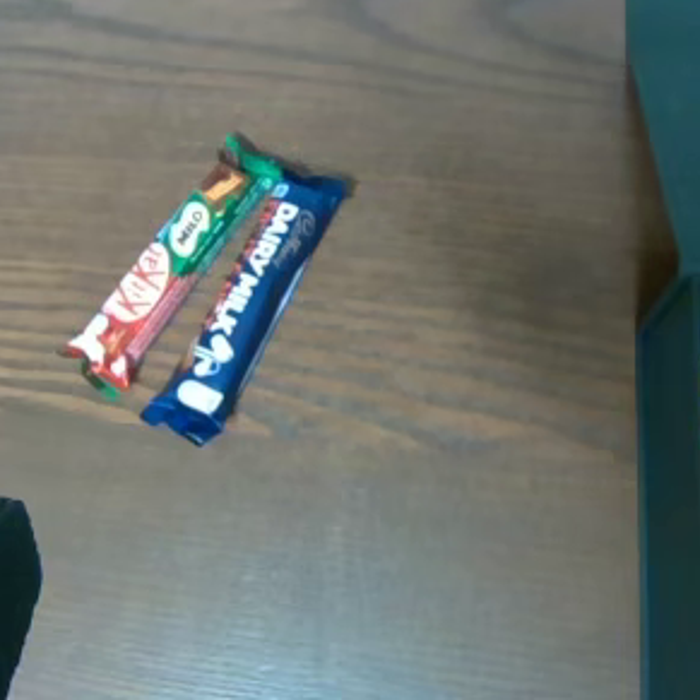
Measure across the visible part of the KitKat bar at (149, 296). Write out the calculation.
Physical span ≈ 14.0 cm
Edges: (87, 377), (261, 155)
Span in pixels = √((261 − 87)² + (377 − 155)²) = 282 px
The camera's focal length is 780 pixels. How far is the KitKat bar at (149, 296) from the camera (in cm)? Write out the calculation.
Depth = focal length × physical span ÷ span in pixels = 780 × 14.0 ÷ 282 = 38.7 cm
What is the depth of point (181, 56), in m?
0.454
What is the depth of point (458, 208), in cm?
40.6
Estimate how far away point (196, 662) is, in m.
0.337
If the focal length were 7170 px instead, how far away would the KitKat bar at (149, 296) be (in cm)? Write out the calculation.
Depth = focal length × physical span ÷ span in pixels = 7170 × 14.0 ÷ 282 = 356.0 cm
